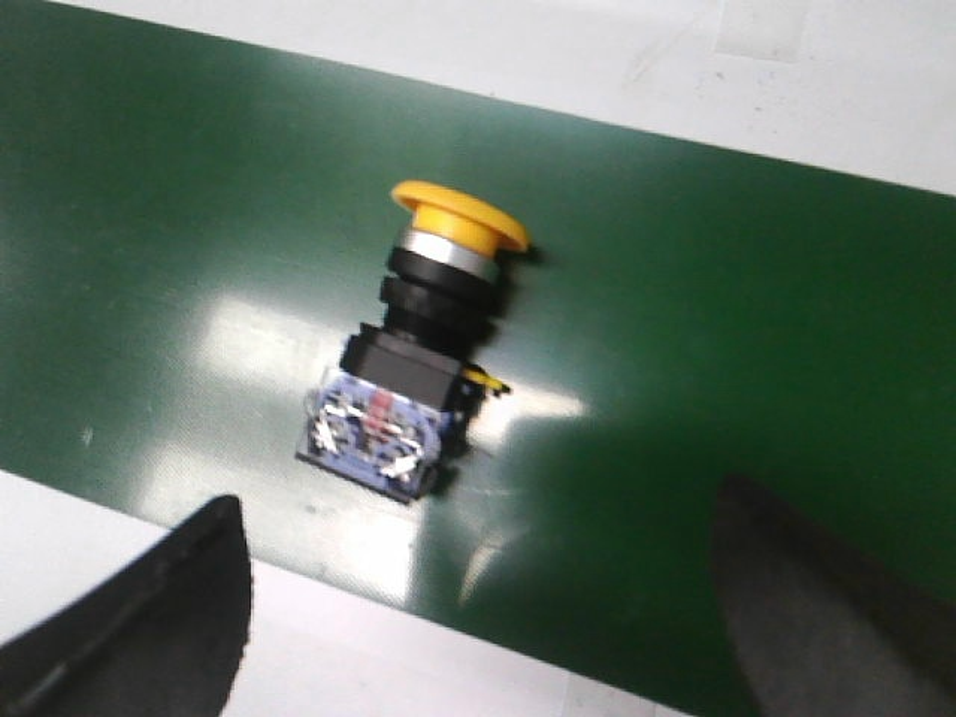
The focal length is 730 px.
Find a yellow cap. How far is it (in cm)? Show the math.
Position in the image: (445, 212)
Opposite edges: (392, 192), (528, 245)
Apparent size = sqrt((528 - 392)^2 + (245 - 192)^2) = 146 px
Real size: about 3.7 cm
Distance from the camera = focal length * real size / apparent size = 730 * 3.7 / 146 = 18.5 cm
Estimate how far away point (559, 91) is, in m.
0.259
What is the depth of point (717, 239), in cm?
19.5
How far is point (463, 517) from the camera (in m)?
0.195
